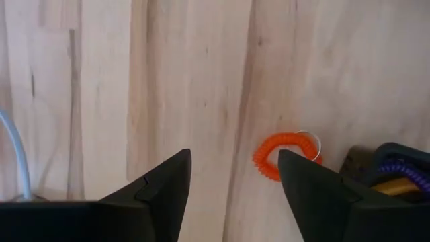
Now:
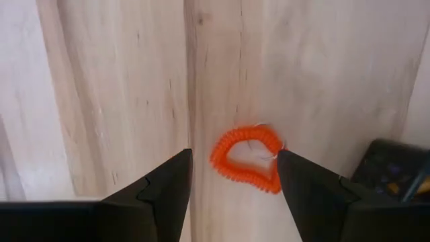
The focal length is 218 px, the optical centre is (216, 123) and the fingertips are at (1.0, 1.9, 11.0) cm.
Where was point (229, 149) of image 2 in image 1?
[271, 150]
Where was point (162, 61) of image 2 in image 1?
[223, 72]
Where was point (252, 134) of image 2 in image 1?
[293, 139]
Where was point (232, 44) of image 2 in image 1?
[283, 65]
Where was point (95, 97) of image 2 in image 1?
[161, 93]
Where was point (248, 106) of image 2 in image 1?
[291, 116]
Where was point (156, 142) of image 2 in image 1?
[206, 138]
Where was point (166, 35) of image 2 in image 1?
[230, 52]
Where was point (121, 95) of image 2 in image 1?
[184, 95]
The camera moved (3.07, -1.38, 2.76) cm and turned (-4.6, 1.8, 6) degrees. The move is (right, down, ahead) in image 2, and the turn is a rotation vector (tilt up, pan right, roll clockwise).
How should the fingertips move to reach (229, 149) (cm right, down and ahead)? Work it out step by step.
Match in image 1: (271, 150)
Lens distortion: small
Corrected for the turn = (271, 150) rotated by (4.6, -1.8, -6) degrees = (265, 127)
Disparity in x = 265 - 229 = 36 px
Pixels from centre = 265 - 216 = 49 px
Depth = (focal length × move right - pixels from centre × move ahead) / disparity = (218 × 3.07 - 49 × 2.76) / 36 = (669.26 - 135.24) / 36 = 534.02 / 36 = 14.8 cm
Right of the camera = (x - centre x) × depth / focal length = (229 - 216) × 14.8 / 218 = 0.9 cm
Down from the camera = (y - centre y) × depth / focal length = (149 - 123) × 14.8 / 218 = 1.8 cm
Offset = (right, down, depth) - fingertips = (0.9, 1.8, 14.8) - (1.0, 1.9, 11.0) = (-0.1, -0.1, 3.8) cm
Between the fingers? no
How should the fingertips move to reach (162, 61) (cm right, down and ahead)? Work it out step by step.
Match in image 1: (223, 72)
Lens distortion: small
Corrected for the turn = (223, 72) rotated by (4.6, -1.8, -6) degrees = (210, 53)
Disparity in x = 210 - 162 = 48 px
Pixels from centre = 210 - 216 = -6 px
Depth = (focal length × move right - pixels from centre × move ahead) / disparity = (218 × 3.07 - (-6) × 2.76) / 48 = (669.26 - (-16.56)) / 48 = 685.82 / 48 = 14.3 cm
Right of the camera = (x - centre x) × depth / focal length = (162 - 216) × 14.3 / 218 = -3.5 cm
Down from the camera = (y - centre y) × depth / focal length = (61 - 123) × 14.3 / 218 = -4.1 cm
Offset = (right, down, depth) - fingertips = (-3.5, -4.1, 14.3) - (1.0, 1.9, 11.0) = (-4.5, -6.0, 3.3) cm
Between the fingers? no
